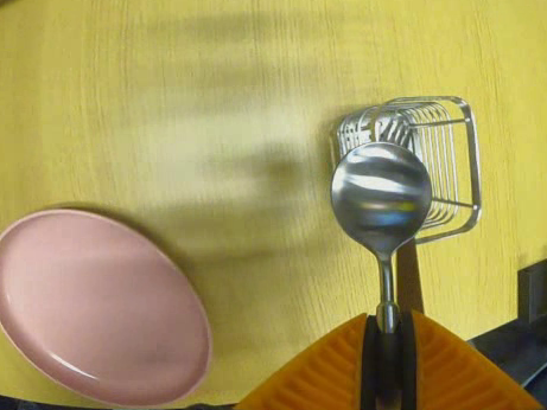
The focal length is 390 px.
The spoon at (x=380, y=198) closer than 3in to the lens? No
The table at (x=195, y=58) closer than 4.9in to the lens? No
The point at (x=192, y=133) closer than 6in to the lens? No
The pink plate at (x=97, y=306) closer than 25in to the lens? Yes
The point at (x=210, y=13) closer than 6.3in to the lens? No
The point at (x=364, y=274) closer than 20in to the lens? Yes
